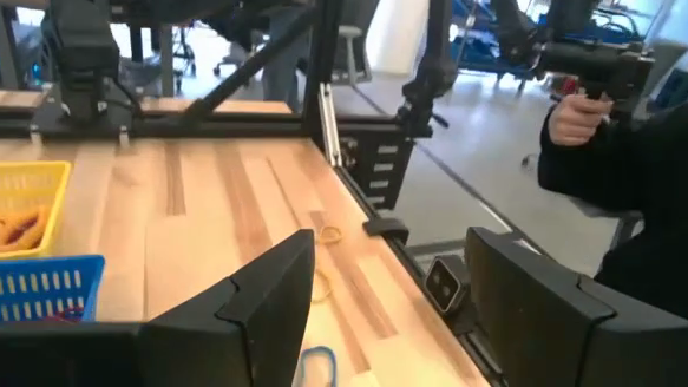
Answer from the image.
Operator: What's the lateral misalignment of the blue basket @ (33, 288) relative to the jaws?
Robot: Probably 26.7cm to the left.
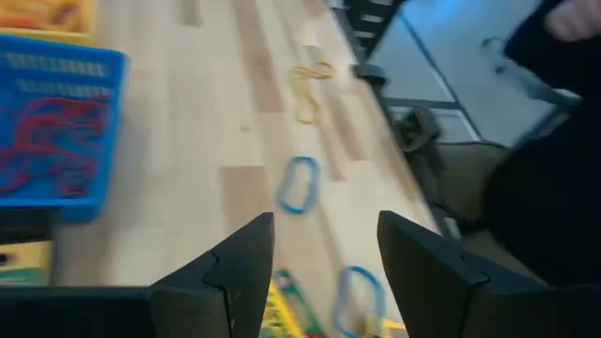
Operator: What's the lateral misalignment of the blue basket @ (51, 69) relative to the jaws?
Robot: Probably 23.4cm to the left.
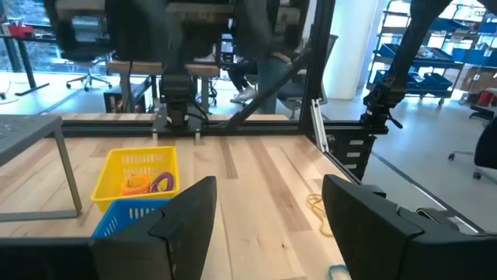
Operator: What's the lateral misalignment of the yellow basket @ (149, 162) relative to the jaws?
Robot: Probably 20.0cm to the left.
